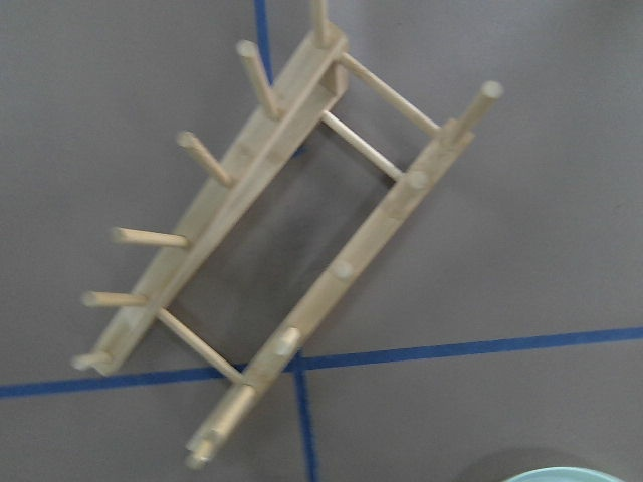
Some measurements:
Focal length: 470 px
From the camera, how far is pixel <67, 183>? Answer in a sentence.
Answer:
Pixel <67, 183> appears at a camera distance of 0.412m.
How far off is pixel <353, 182> from whoever took this picture? Answer in a sentence.
Answer:
Along the camera's viewing axis, pixel <353, 182> is 0.411m out.
what is distance of pixel <606, 369> to the camera
Answer in a sentence.
Answer:
The distance from the camera to pixel <606, 369> is 0.402m.
Guess how far pixel <178, 125> is from the lens. Answer in a sentence.
Answer:
In camera coordinates, pixel <178, 125> has a depth of 0.412m.
